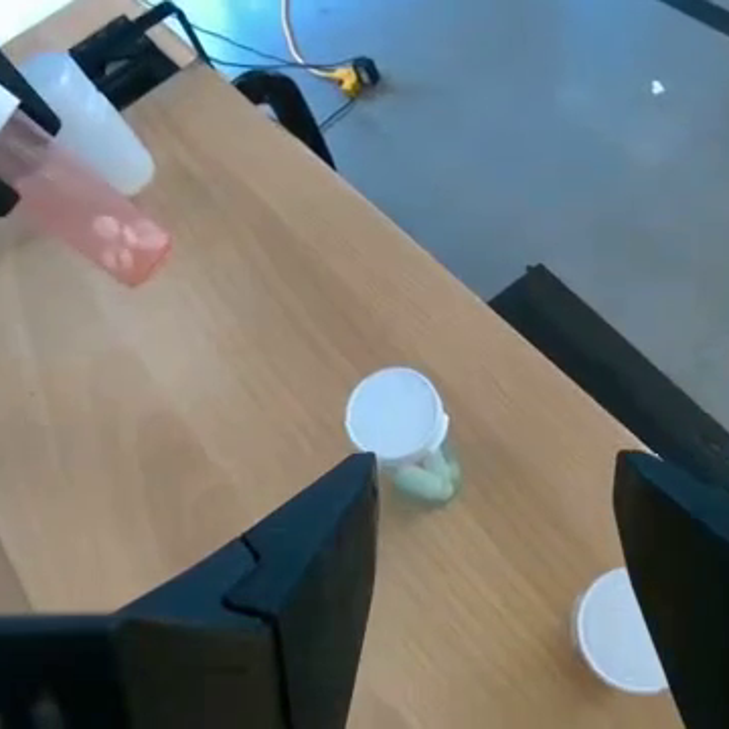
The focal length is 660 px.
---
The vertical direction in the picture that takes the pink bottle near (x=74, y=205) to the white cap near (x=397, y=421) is down.
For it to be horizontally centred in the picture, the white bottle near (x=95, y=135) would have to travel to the right.
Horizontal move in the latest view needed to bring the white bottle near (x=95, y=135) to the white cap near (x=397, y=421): right.
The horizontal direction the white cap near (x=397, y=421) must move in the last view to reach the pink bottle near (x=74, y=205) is left.
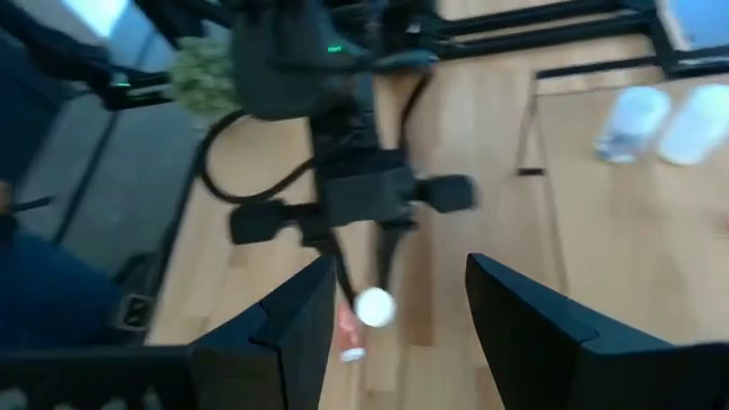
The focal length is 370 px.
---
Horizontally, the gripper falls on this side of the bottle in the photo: left
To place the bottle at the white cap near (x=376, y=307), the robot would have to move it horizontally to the left in the image.
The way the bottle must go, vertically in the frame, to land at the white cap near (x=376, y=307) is down.
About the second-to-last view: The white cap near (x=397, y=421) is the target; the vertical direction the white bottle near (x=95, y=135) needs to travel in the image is down.
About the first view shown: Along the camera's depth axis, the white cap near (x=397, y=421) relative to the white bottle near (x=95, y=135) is closer.
